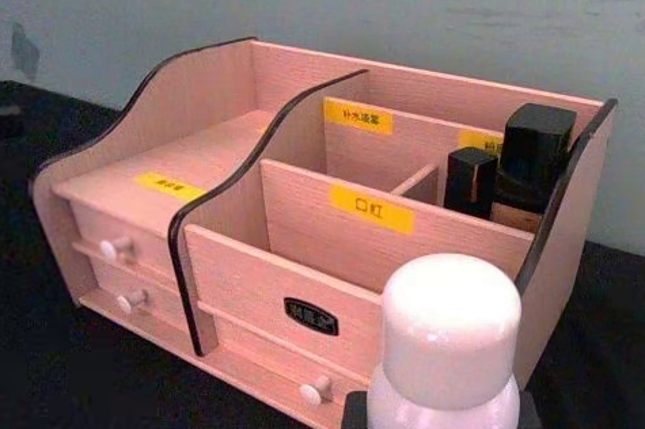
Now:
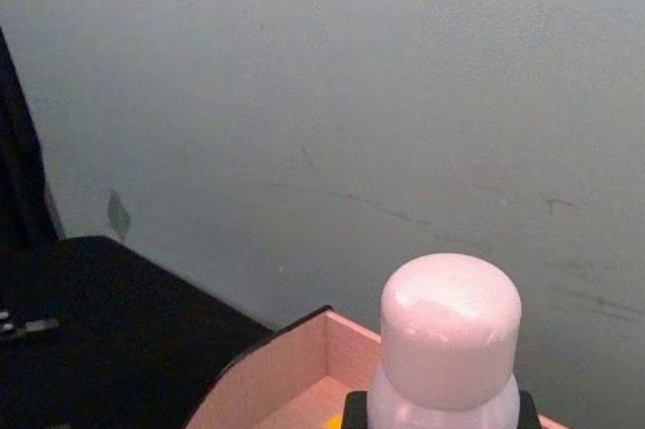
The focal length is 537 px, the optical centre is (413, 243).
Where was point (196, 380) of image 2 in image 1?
hidden
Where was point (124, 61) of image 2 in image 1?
out of view
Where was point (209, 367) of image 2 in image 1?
hidden
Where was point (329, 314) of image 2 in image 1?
[254, 42]
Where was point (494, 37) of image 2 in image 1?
out of view
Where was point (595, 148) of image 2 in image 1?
out of view
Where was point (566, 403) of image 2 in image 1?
hidden
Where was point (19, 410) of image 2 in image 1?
out of view
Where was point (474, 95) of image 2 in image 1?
out of view
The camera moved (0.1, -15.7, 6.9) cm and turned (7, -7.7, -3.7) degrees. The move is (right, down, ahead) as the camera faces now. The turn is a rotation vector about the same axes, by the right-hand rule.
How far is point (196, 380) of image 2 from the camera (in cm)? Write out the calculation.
In image 1: hidden, so can't triangulate
Depth by eye ≈ 50.8 cm
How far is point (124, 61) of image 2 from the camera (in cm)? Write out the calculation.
In image 1: out of view, so can't triangulate
Depth by eye ≈ 59.4 cm
